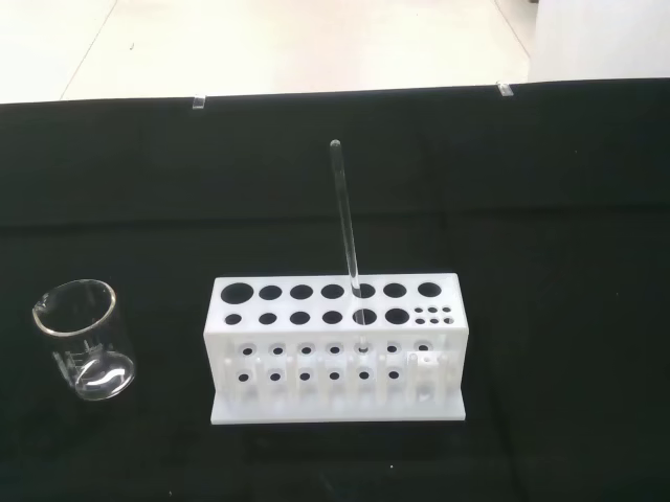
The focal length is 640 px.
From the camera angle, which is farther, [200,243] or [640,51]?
[640,51]

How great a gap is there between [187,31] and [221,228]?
2.352 metres

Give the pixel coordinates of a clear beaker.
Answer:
(86, 340)

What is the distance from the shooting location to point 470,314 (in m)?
0.677

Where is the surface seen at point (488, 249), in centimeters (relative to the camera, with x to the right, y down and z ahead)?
(17.7, -0.3, 75.4)

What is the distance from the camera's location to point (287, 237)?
77.6cm

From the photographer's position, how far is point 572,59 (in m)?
1.638

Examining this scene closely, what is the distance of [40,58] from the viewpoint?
269.7cm

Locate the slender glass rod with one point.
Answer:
[347,242]

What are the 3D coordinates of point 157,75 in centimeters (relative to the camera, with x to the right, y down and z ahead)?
(-71.8, -70.2, 256.2)

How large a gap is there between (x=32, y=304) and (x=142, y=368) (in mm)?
165

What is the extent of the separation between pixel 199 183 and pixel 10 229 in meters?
0.236

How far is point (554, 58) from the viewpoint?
5.687 ft

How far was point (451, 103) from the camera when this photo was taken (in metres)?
1.023

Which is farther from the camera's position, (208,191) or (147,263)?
(208,191)

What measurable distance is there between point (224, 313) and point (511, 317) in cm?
30.2

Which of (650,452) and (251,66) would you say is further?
(251,66)

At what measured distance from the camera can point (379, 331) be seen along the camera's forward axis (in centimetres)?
54.7

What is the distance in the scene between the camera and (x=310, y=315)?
56.2cm
